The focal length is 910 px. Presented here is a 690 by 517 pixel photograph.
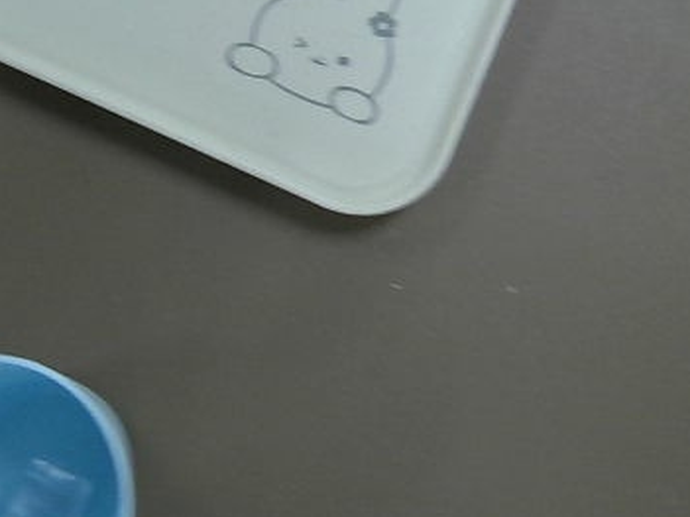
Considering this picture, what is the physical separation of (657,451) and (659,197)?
9.1cm

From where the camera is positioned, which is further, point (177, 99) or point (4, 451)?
point (177, 99)

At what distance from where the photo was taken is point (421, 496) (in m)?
0.33

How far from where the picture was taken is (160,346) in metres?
0.33

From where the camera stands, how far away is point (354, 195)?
1.094ft

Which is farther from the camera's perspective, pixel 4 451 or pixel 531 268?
pixel 531 268

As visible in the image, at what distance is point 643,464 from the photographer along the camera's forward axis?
1.114ft

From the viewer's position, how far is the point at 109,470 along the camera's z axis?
31.0 centimetres

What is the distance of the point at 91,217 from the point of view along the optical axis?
326 millimetres

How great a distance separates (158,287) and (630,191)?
0.583 ft

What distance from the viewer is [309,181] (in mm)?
333

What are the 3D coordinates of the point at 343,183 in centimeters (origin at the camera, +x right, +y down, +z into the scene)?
(-0.1, -2.8, 33.6)

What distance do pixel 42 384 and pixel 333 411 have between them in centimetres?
10.2

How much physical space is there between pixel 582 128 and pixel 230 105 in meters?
0.13

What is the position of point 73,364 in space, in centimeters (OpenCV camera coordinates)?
(-9.7, 3.8, 32.1)

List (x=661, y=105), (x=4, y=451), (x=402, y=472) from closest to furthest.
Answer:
1. (x=4, y=451)
2. (x=402, y=472)
3. (x=661, y=105)

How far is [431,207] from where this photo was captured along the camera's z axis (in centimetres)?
34.0

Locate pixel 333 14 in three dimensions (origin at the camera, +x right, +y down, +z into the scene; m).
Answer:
(-0.004, -0.093, 0.342)

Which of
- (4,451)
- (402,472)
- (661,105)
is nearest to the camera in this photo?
(4,451)

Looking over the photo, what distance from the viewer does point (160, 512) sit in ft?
1.05

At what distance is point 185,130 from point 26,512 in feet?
0.47

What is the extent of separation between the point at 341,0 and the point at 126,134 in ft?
0.32
